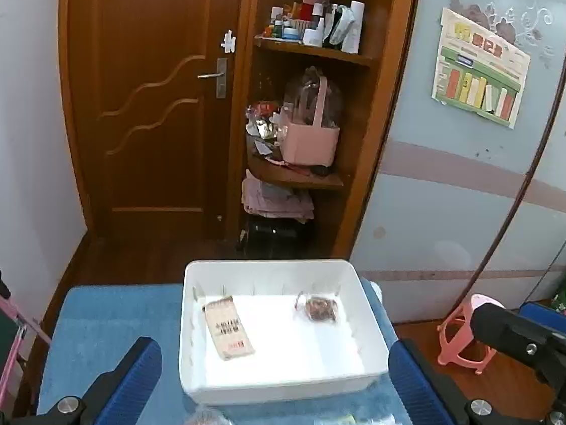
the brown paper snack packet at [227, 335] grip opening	6 centimetres
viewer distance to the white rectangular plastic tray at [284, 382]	39 centimetres
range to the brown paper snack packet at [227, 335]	52 centimetres
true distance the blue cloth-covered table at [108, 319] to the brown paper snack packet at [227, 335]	23 centimetres
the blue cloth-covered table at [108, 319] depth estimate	52 centimetres
